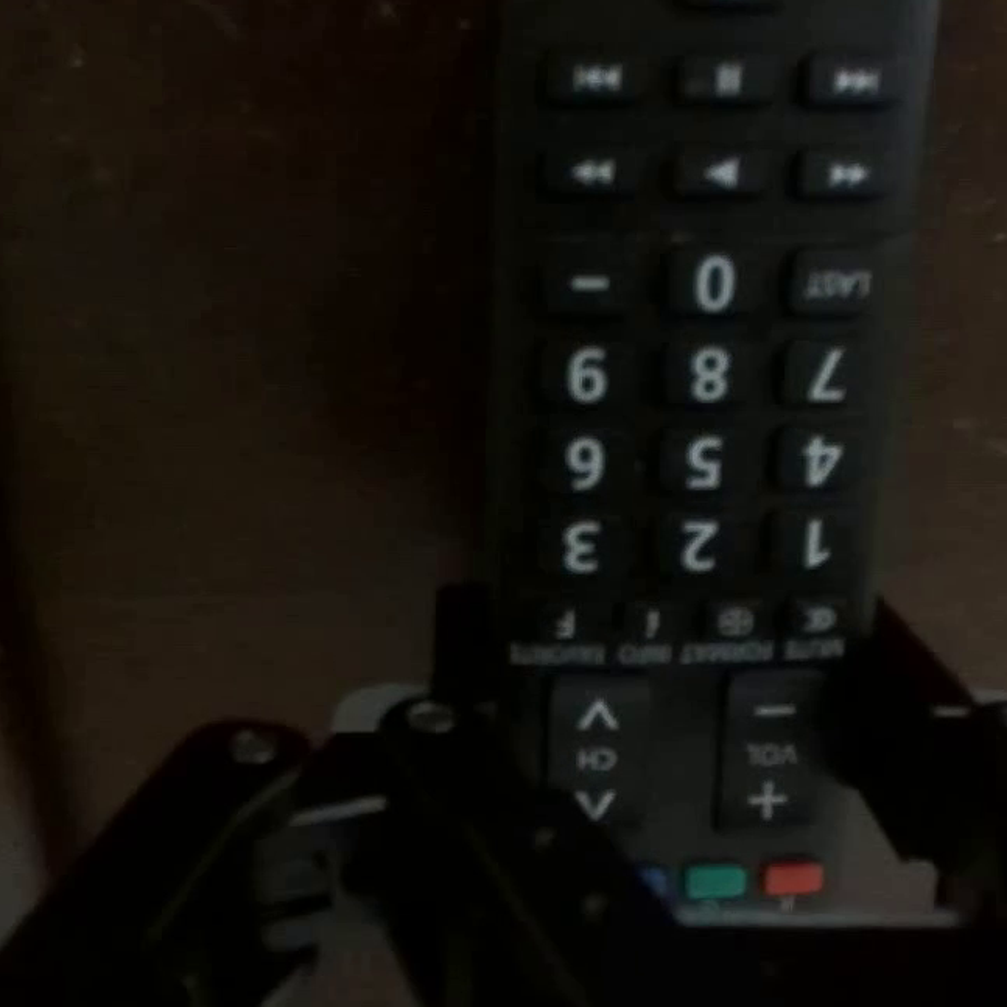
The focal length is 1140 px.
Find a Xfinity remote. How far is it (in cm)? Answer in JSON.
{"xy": [708, 73], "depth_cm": 12.7}
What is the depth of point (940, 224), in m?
0.182
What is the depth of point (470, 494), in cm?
19.9
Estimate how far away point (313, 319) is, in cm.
18.7
